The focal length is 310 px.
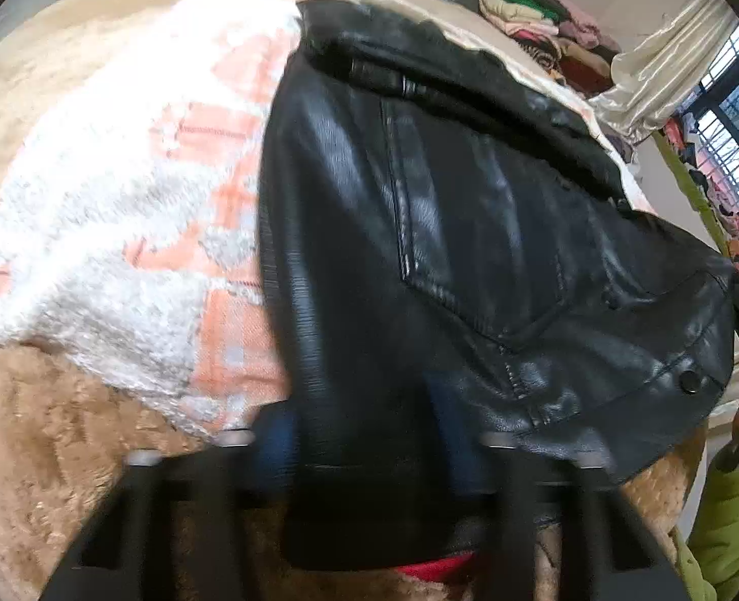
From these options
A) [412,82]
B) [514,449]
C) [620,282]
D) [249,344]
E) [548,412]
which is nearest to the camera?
[514,449]

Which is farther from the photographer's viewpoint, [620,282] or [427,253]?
[620,282]

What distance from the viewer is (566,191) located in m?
0.223

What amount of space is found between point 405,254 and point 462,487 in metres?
0.097

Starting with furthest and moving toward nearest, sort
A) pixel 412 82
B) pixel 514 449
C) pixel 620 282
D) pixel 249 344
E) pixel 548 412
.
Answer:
1. pixel 620 282
2. pixel 412 82
3. pixel 548 412
4. pixel 249 344
5. pixel 514 449

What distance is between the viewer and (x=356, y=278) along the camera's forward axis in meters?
0.119

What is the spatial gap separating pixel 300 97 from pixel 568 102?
0.903 metres

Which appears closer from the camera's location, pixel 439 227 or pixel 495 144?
pixel 439 227

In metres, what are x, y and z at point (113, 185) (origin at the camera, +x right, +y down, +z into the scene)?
(-0.114, -0.052, 0.097)

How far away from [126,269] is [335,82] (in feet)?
0.502

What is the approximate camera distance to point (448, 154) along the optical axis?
167mm

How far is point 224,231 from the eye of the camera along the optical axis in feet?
0.374

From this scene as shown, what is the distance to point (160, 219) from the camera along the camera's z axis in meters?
0.105

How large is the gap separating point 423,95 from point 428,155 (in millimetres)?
76

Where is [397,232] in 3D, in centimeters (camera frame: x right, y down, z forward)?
(1.2, -3.0, 13.6)

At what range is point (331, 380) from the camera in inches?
3.93

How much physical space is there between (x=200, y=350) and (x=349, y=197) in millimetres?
86

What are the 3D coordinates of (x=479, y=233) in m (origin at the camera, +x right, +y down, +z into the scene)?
(0.058, -0.035, 0.156)

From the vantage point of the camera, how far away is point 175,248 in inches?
4.08

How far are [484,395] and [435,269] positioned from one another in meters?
0.060

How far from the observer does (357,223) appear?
0.128m

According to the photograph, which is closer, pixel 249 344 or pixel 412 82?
pixel 249 344

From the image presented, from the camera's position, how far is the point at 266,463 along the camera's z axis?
0.068m
